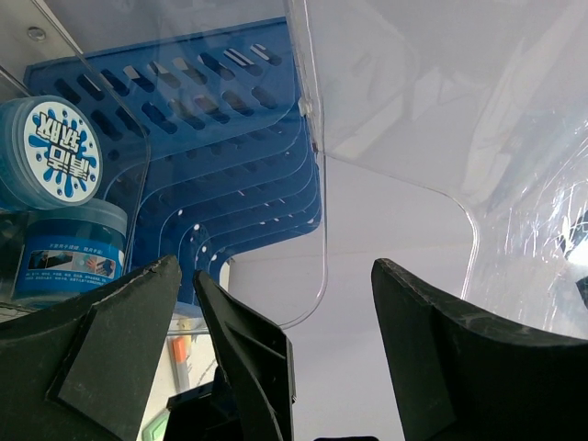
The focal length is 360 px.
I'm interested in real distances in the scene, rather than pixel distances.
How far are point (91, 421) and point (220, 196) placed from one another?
1.236ft

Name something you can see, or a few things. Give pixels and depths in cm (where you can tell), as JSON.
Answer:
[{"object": "jar", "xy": [60, 152], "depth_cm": 20.6}, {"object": "clear panel", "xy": [395, 138]}]

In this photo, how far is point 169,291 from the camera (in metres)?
0.141

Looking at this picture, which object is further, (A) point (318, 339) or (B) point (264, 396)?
(A) point (318, 339)

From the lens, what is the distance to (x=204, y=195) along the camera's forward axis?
441mm

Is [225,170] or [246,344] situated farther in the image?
[225,170]

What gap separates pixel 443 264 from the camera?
105.0 centimetres

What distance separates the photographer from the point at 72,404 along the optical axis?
78 mm

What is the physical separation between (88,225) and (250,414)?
161 mm

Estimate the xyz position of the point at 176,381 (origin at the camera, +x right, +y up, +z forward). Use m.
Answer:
(-0.208, -0.297, 0.676)

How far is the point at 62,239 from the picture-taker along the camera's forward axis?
23.0cm

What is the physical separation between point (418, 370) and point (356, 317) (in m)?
0.953

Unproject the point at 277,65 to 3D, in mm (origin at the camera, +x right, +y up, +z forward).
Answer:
(-9, 155, 351)

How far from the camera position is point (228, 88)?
1.156 feet

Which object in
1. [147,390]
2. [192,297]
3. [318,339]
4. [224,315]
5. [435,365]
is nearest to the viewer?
[435,365]

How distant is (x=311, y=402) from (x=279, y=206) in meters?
0.643

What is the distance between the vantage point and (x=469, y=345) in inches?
2.73

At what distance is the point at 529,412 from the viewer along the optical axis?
5.7 centimetres
